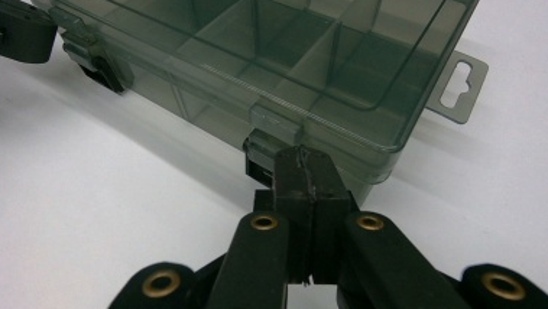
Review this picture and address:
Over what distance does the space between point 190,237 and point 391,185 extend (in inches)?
3.67

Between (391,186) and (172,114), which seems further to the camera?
(172,114)

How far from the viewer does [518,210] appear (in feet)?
0.46

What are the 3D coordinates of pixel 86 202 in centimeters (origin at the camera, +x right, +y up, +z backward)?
(-8.5, -2.2, -14.2)

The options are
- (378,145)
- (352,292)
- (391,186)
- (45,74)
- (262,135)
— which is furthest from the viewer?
(45,74)

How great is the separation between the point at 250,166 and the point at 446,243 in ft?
0.29

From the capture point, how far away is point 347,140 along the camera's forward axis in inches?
4.07

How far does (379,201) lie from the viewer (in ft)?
0.46

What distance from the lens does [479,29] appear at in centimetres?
21.1

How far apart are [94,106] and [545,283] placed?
22.6 cm

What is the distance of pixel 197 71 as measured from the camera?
12.3 centimetres

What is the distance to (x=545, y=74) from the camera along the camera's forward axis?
0.611ft

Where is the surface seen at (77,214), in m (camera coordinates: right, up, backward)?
(-0.087, -0.027, -0.138)

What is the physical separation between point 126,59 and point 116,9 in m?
0.03

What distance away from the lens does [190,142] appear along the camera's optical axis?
160 millimetres

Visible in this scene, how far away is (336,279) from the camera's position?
3.05 inches

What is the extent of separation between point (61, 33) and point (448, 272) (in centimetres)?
21.0

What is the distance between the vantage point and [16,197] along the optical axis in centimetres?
14.3

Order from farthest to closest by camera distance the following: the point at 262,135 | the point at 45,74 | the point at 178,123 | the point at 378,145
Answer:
the point at 45,74 > the point at 178,123 > the point at 262,135 > the point at 378,145

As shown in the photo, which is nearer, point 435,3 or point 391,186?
point 391,186

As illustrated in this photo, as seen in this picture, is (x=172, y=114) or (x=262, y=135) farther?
(x=172, y=114)

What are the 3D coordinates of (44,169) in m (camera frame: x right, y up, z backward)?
(-0.112, -0.007, -0.151)

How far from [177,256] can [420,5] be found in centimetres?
18.6
